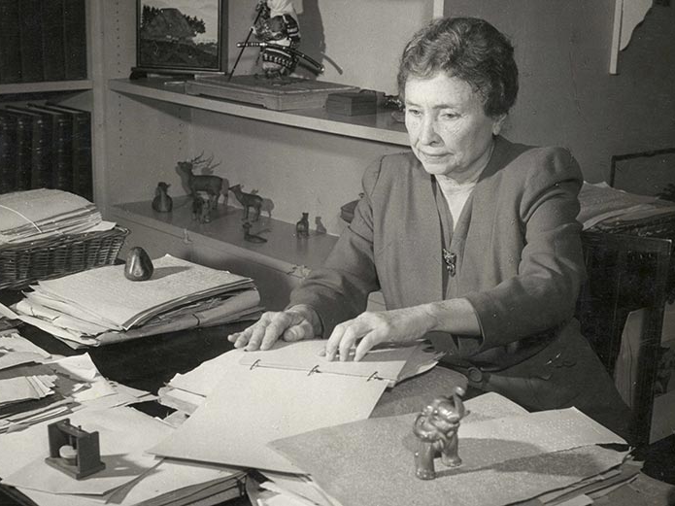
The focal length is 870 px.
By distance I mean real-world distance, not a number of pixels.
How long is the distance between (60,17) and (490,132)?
6.04 ft

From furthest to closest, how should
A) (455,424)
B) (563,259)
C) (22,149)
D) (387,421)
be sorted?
(22,149)
(563,259)
(387,421)
(455,424)

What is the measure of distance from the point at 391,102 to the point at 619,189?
0.68 metres

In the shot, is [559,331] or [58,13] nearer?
[559,331]

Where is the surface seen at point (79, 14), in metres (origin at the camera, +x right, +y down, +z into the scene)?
(-0.87, -0.80, 2.94)

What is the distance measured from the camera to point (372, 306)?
7.94 feet

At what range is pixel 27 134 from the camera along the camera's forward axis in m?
2.83

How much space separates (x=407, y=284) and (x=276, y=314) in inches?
14.6

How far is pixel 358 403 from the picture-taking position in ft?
3.51

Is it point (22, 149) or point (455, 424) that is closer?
point (455, 424)

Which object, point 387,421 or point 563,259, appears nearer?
point 387,421

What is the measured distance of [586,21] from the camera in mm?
2216

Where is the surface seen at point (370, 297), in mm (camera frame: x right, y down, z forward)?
(92, 124, 2410)

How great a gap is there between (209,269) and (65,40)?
1573 mm

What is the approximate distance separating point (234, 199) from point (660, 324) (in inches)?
73.8

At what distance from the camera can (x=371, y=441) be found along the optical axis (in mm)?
967

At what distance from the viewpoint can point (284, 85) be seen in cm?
262

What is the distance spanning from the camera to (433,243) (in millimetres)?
1583

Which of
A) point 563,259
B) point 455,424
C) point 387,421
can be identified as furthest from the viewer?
point 563,259

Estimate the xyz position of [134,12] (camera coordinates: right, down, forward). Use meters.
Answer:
(-0.72, -0.85, 3.08)

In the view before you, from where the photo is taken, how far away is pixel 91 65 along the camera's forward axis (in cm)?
305

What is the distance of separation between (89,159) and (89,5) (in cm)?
52

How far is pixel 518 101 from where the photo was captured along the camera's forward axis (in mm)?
2129
